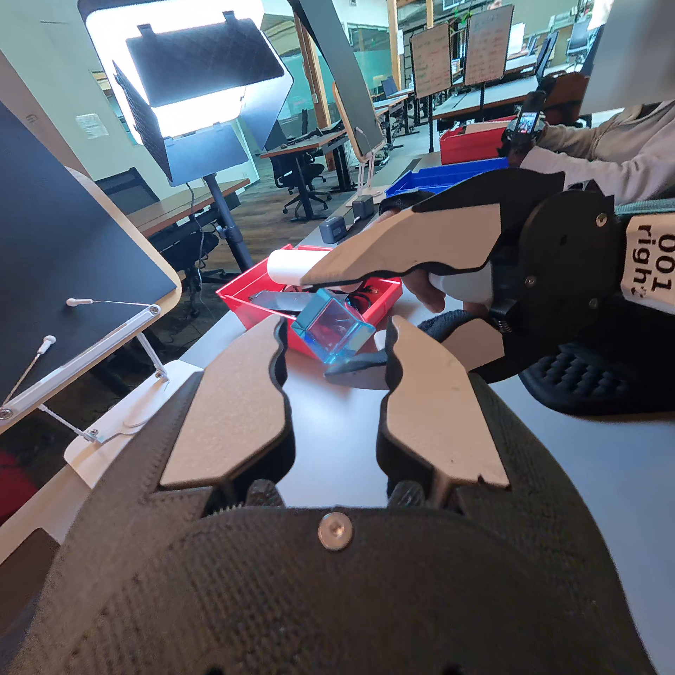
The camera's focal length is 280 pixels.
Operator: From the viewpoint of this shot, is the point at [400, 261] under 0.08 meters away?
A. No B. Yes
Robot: A
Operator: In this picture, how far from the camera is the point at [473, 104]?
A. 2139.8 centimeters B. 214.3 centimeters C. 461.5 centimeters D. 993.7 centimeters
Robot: B
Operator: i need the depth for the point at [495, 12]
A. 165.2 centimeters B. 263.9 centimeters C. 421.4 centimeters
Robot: A
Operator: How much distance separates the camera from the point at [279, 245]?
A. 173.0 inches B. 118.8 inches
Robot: B
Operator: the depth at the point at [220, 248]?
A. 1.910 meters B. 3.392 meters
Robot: B
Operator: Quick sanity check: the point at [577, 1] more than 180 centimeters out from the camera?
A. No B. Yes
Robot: B
